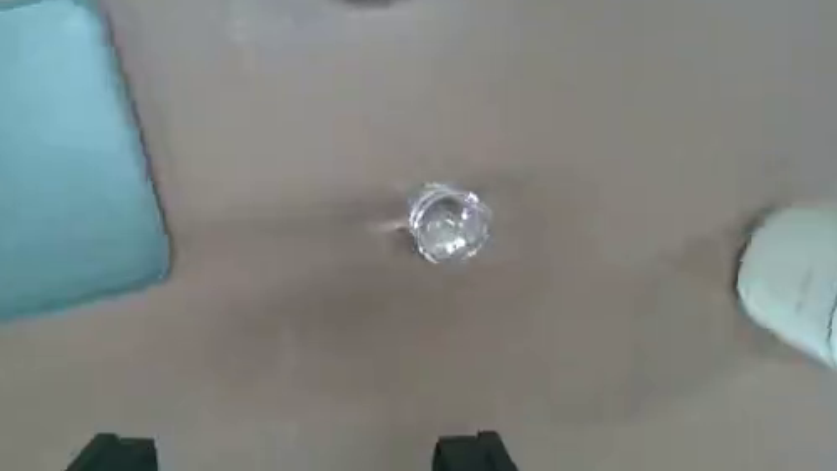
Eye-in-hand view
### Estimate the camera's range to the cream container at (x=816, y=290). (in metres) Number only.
0.51

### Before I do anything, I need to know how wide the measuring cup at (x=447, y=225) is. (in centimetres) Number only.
7

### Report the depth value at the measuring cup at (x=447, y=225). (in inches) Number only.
23

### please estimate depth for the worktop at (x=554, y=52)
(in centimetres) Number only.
55

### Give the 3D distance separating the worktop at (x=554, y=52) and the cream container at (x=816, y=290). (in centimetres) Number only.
28

